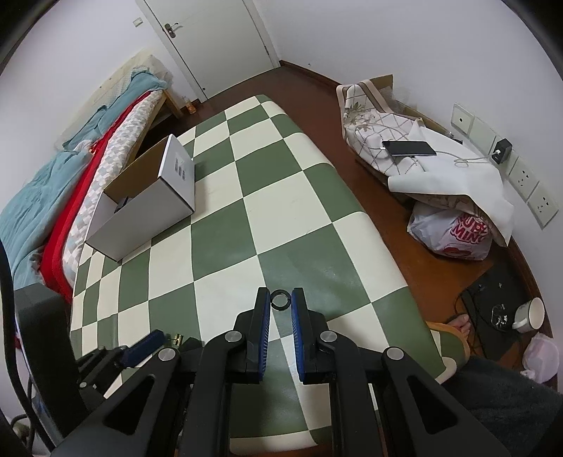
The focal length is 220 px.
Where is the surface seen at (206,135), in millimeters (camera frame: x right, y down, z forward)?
(-141, -199, 368)

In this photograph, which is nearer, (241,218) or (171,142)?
(241,218)

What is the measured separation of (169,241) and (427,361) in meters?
0.298

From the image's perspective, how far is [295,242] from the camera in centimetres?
19.4

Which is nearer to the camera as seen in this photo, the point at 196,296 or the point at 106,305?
the point at 196,296

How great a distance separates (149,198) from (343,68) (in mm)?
1221

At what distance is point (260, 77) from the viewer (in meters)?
1.718

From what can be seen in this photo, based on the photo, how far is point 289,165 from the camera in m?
0.247

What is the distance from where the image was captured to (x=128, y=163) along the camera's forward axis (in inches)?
29.55

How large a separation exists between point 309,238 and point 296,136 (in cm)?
16.2

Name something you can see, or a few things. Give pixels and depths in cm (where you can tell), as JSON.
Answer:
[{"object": "charging phone", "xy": [410, 148], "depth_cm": 49.0}, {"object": "bed", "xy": [52, 183]}, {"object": "dark ring", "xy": [280, 300]}, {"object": "plastic bag", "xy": [454, 231], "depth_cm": 40.9}, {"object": "mug", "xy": [530, 314]}]

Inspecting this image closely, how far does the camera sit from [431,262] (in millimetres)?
528

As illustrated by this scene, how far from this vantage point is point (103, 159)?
65.5 cm

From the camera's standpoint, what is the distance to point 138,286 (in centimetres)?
23.6

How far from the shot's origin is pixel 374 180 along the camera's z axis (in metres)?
0.731

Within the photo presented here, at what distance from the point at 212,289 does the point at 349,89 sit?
26.83 inches

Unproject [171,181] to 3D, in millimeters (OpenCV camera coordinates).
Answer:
(-126, -67, 224)
